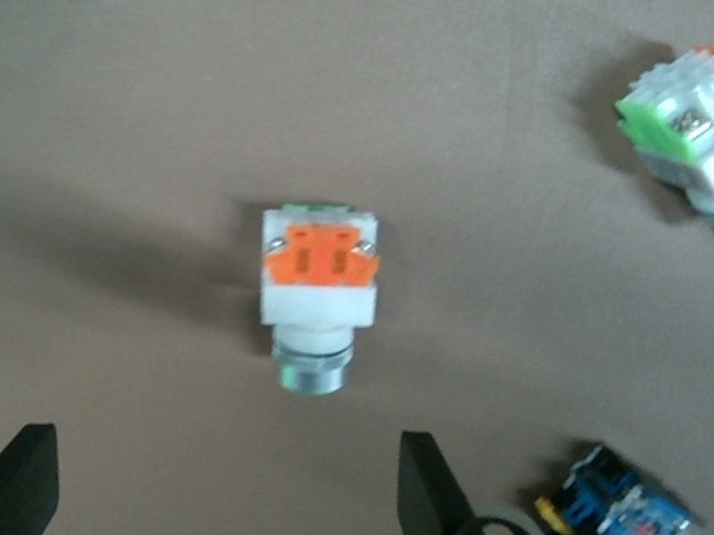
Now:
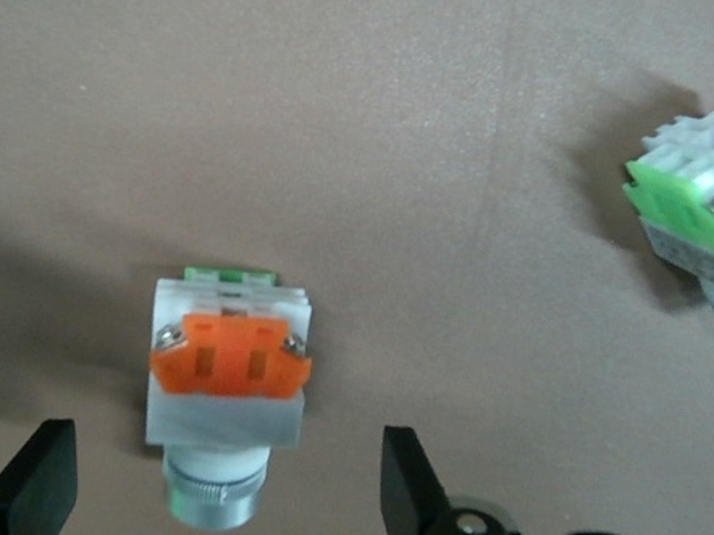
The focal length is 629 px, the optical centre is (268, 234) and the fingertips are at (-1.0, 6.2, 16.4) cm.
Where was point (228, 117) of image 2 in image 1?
[307, 91]
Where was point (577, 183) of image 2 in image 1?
[580, 123]
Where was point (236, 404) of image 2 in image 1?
[326, 292]
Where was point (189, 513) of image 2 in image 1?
[293, 380]
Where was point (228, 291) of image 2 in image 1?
[315, 215]
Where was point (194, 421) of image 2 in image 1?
[295, 305]
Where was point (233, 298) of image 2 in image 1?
[319, 218]
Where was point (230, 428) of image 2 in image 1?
[322, 311]
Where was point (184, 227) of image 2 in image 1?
[280, 173]
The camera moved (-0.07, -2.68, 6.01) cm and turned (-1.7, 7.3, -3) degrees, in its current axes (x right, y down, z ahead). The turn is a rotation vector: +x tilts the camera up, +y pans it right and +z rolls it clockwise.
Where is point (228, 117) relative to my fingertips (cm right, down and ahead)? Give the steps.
In image 1: (307, 91)
Lens distortion: small
Corrected for the turn = (307, 91) rotated by (1.7, -7.3, 3) degrees = (235, 71)
Shift in y = 71 - 117 = -46 px
Pixels from centre = 71 - 234 = -163 px
Depth = (focal length * move down - pixels from centre * move ahead) / shift = (629 * (-2.68) - (-163) * 6.01) / (-46) = (-1685.72 - (-979.63)) / (-46) = -706.09 / (-46) = 15.3 cm
Right of the camera = (x - centre x) * depth / focal length = (228 - 268) * 15.3 / 629 = -1.0 cm
Down from the camera = (y - centre y) * depth / focal length = (117 - 234) * 15.3 / 629 = -2.8 cm
From the fingertips = (right, down, depth) - fingertips = (-1.0, -2.8, 15.3) - (-1.0, 6.2, 16.4) = (0.0, -9.0, -1.1) cm
If I closed now, would that point be between the fingertips? no
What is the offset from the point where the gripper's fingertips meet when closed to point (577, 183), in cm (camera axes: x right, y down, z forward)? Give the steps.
In image 1: (580, 123)
Lens distortion: small
Corrected for the turn = (580, 123) rotated by (1.7, -7.3, 3) degrees = (492, 124)
Shift in x = 492 - 577 = -85 px
Pixels from centre = 492 - 268 = 224 px
Depth = (focal length * move right - pixels from centre * move ahead) / shift = (629 * (-0.07) - 224 * 6.01) / (-85) = (-44.03 - 1346.24) / (-85) = -1390.27 / (-85) = 16.4 cm
Right of the camera = (x - centre x) * depth / focal length = (577 - 268) * 16.4 / 629 = 8.1 cm
Down from the camera = (y - centre y) * depth / focal length = (183 - 234) * 16.4 / 629 = -1.3 cm
From the fingertips = (right, down, depth) - fingertips = (8.1, -1.3, 16.4) - (-1.0, 6.2, 16.4) = (9.1, -7.5, 0.0) cm
If I closed now, would that point be between the fingertips? no
